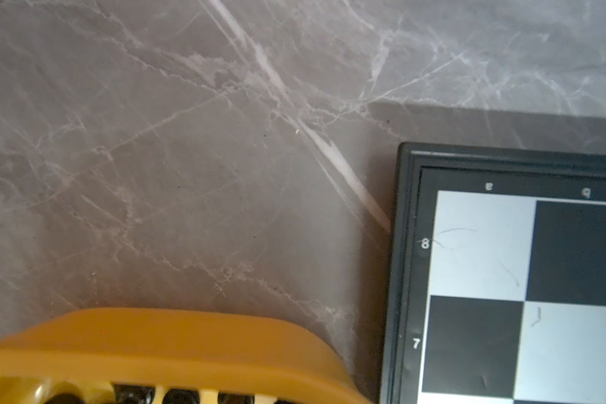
[request] If this photo were flipped vertically, which side would the corner square @ <473, 327> be on, left or right?
[reply] Right.
[request] If this photo were printed on thin paper and viewed from the front, which side would the corner square @ <473, 327> be on, left or right?
[reply] Right.
